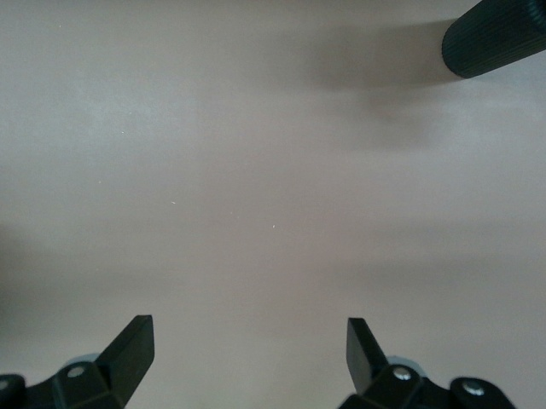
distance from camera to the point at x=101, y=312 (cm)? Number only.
60.4
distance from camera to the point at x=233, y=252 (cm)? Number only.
58.4
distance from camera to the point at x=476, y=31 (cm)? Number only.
42.5
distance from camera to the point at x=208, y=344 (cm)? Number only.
61.4
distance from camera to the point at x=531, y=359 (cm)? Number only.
61.6
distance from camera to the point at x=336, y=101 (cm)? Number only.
53.9
